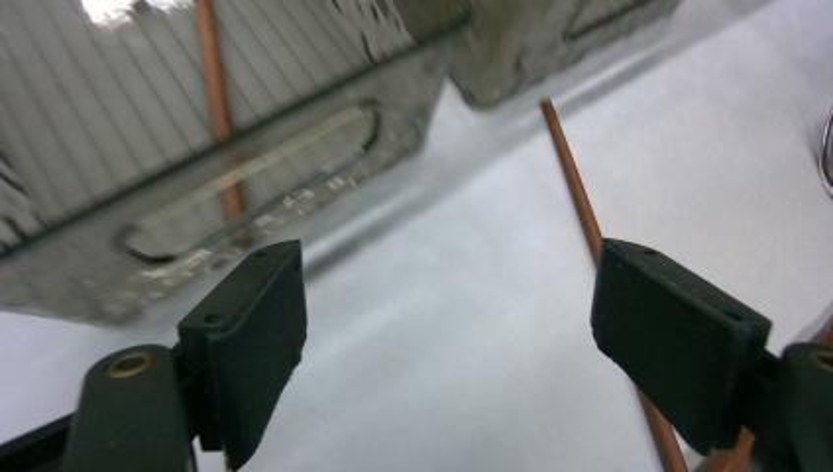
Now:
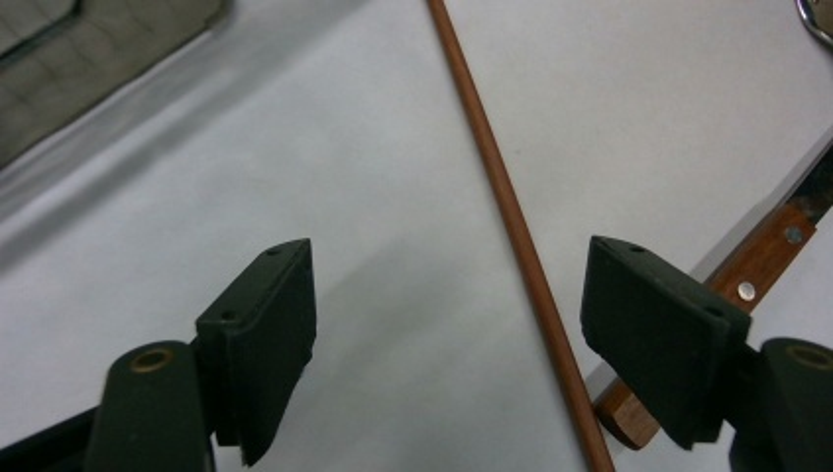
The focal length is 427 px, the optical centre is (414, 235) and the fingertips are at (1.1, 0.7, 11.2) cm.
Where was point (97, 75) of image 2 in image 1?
[325, 184]
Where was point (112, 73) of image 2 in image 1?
[336, 183]
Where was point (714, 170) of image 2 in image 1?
[770, 295]
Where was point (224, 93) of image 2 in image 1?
[414, 202]
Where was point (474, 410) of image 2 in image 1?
out of view
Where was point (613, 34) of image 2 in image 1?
[690, 187]
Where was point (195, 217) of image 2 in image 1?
[389, 293]
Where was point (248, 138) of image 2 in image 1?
[430, 238]
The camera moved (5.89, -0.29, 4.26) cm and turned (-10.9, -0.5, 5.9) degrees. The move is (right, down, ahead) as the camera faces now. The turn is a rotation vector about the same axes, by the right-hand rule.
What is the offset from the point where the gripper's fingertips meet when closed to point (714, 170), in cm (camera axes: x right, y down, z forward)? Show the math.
Match in image 1: (770, 295)
Lens distortion: small
Without the rotation = (770, 295) rotated by (10.9, 0.5, -5.9) degrees = (776, 176)
Shift in x = 776 − 714 = 62 px
Pixels from centre = 776 − 414 = 362 px
Depth = (focal length × move right − pixels from centre × move ahead) ÷ shift = (427 × 5.89 − 362 × 4.26) ÷ 62 = (2515.03 − 1542.12) ÷ 62 = 972.91 ÷ 62 = 15.7 cm
Right of the camera = (x − centre x) × depth ÷ focal length = (714 − 414) × 15.7 ÷ 427 = 11.0 cm
Down from the camera = (y − centre y) × depth ÷ focal length = (170 − 235) × 15.7 ÷ 427 = -2.4 cm
From the fingertips = (right, down, depth) − fingertips = (11.0, -2.4, 15.7) − (1.1, 0.7, 11.2) = (9.9, -3.1, 4.5) cm
Between the fingers? no
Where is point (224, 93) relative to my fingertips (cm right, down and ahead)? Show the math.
Match in image 1: (414, 202)
Lens distortion: small
Without the rotation = (414, 202) rotated by (10.9, 0.5, -5.9) degrees = (410, 118)
Shift in x = 410 − 224 = 186 px
Pixels from centre = 410 − 414 = -4 px
Depth = (focal length × move right − pixels from centre × move ahead) ÷ shift = (427 × 5.89 − (-4) × 4.26) ÷ 186 = (2515.03 − (-17.04)) ÷ 186 = 2532.07 ÷ 186 = 13.6 cm
Right of the camera = (x − centre x) × depth ÷ focal length = (224 − 414) × 13.6 ÷ 427 = -6.1 cm
Down from the camera = (y − centre y) × depth ÷ focal length = (93 − 235) × 13.6 ÷ 427 = -4.5 cm
From the fingertips = (right, down, depth) − fingertips = (-6.1, -4.5, 13.6) − (1.1, 0.7, 11.2) = (-7.2, -5.2, 2.4) cm
Between the fingers? no
